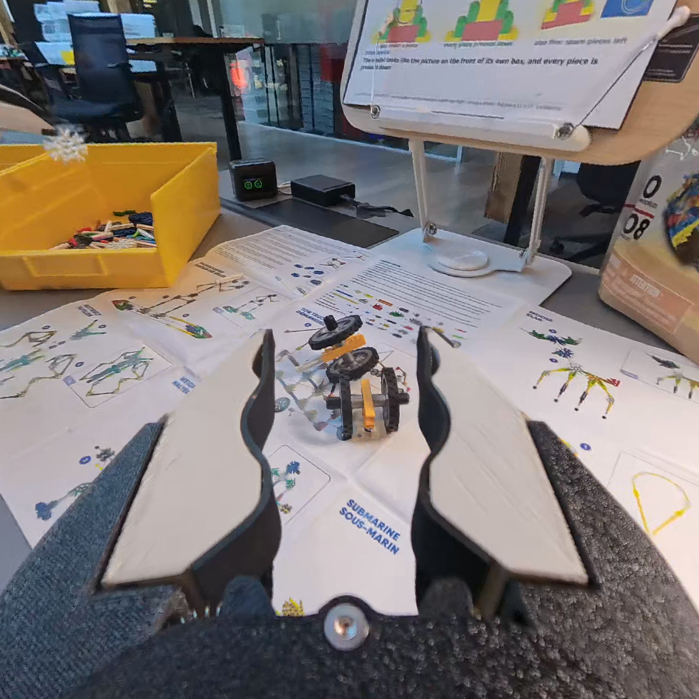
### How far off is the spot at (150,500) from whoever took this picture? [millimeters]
71 millimeters.

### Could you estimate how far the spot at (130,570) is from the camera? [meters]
0.060 meters from the camera.

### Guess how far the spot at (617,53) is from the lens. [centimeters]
Close to 30.3 centimeters.

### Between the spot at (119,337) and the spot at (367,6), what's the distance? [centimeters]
roughly 42.6 centimeters

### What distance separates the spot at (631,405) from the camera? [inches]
Estimated at 11.6 inches.

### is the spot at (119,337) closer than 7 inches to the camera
no

